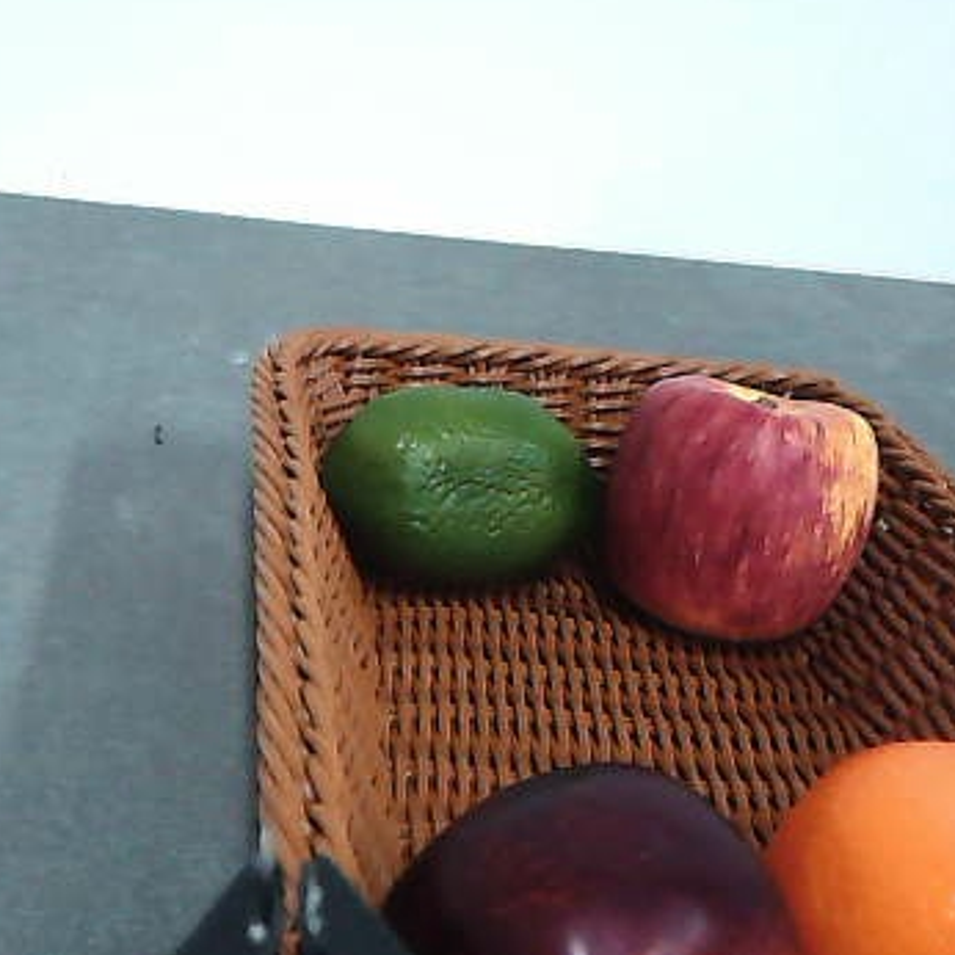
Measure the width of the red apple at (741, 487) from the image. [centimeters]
6.7cm
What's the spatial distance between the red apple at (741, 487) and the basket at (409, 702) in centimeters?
10.3cm
